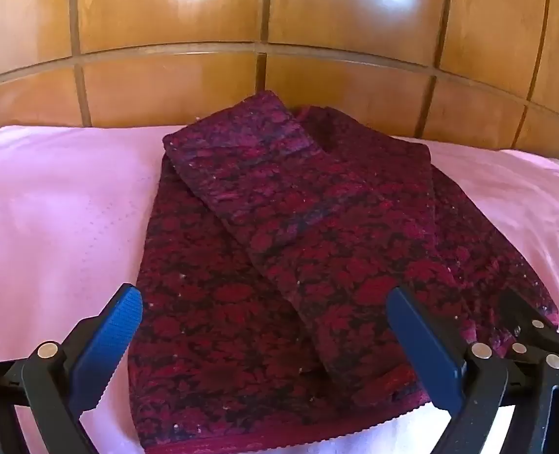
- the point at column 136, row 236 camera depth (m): 0.275
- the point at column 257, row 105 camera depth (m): 0.383
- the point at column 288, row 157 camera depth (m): 0.349
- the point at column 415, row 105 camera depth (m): 0.545
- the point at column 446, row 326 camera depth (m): 0.081
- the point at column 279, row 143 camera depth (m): 0.366
